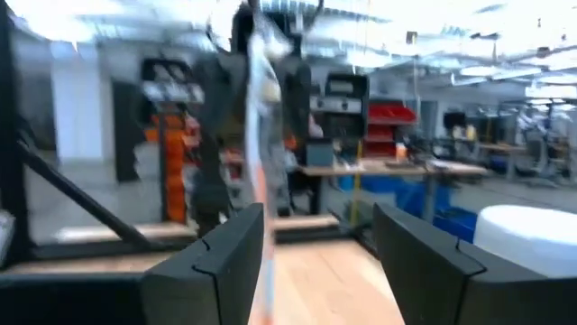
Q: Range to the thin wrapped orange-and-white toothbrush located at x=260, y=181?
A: 18.1cm
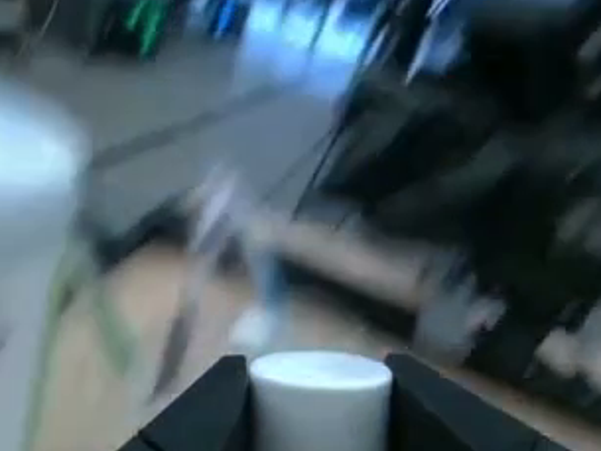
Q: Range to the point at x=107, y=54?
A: 462.7cm
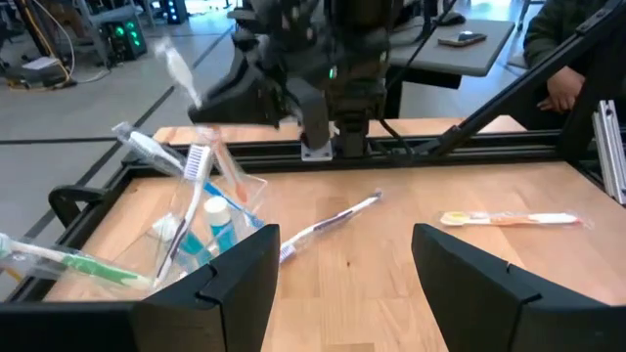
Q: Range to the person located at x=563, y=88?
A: 100.7cm
